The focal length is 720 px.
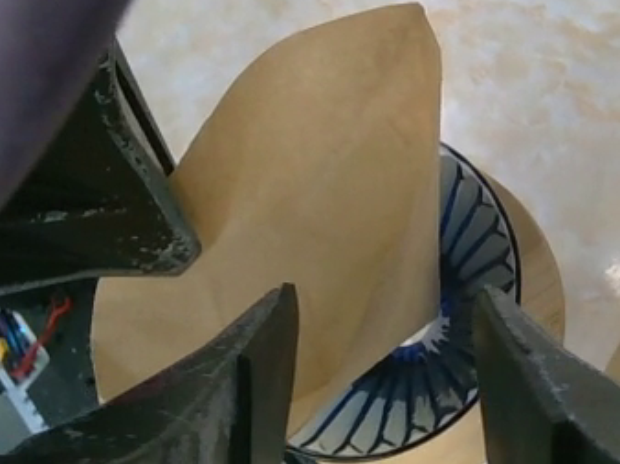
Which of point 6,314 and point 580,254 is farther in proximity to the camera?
point 6,314

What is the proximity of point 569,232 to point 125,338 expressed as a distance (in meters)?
0.251

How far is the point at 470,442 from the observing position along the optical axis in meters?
0.199

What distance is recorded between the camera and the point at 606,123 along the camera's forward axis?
1.192 feet

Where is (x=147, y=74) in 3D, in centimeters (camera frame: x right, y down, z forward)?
(-11.0, -10.9, 50.7)

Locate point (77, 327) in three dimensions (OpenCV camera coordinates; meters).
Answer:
(-0.151, 0.062, 0.497)

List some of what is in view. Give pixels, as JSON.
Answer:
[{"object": "dripper", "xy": [452, 347]}]

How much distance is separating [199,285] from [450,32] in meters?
0.268

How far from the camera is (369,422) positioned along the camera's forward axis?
194mm

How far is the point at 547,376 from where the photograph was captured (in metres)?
0.093

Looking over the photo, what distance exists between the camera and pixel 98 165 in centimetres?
15.4

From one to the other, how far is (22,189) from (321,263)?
85 millimetres

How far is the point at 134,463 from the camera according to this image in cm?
6.8

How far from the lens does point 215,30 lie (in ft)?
1.592

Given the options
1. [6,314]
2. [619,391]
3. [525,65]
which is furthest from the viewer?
[6,314]

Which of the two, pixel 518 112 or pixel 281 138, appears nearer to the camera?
pixel 281 138

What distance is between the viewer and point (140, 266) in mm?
185

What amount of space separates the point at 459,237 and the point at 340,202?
0.036 metres
